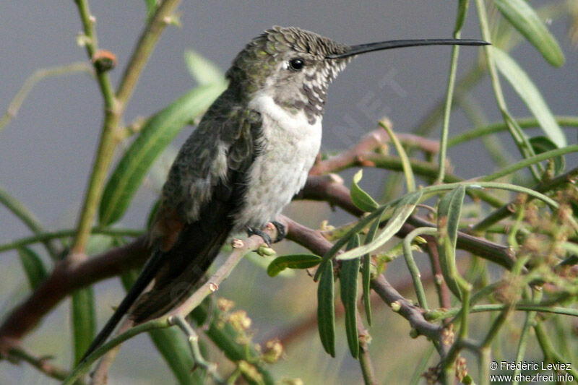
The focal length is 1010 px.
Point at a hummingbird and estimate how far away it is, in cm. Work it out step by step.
Location: (242, 162)
Edges: (83, 358), (331, 40)
Span in pixels = sqrt((331 - 83)**2 + (358 - 40)**2) = 403 px
Real span ~ 7.5 cm
Distance = focal length * real span / span in pixels = 1010 * 7.5 / 403 = 18.8 cm
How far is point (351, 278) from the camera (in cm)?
13.6
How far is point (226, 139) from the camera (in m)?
0.186
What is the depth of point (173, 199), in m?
0.187
